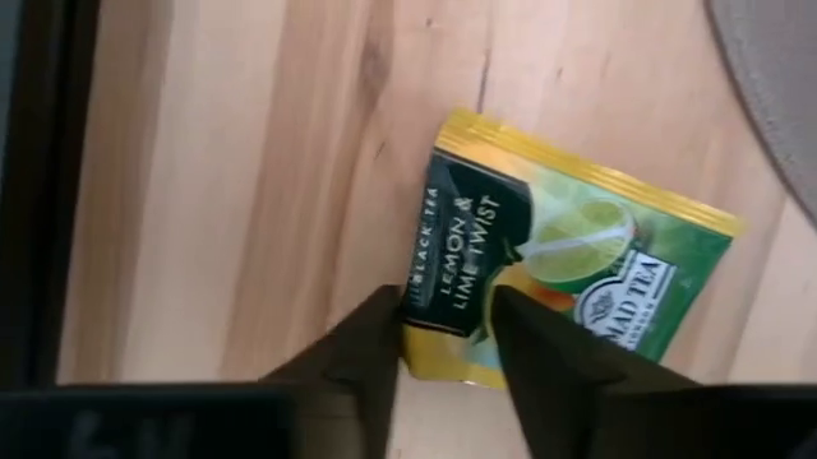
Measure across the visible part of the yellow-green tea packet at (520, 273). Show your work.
Physical size ≈ 6.2 cm
Edge pixels: (417, 232), (673, 335)
Apparent size = √((673 - 417)² + (335 - 232)²) = 276 px
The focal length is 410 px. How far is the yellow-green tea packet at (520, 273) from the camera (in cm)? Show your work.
Depth = focal length × physical size / apparent size = 410 × 6.2 / 276 = 9.2 cm
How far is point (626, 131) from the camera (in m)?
0.087
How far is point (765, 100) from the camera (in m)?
0.088
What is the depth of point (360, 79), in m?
0.083
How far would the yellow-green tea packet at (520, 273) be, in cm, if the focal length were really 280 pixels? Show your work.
Depth = focal length × physical size / apparent size = 280 × 6.2 / 276 = 6.3 cm
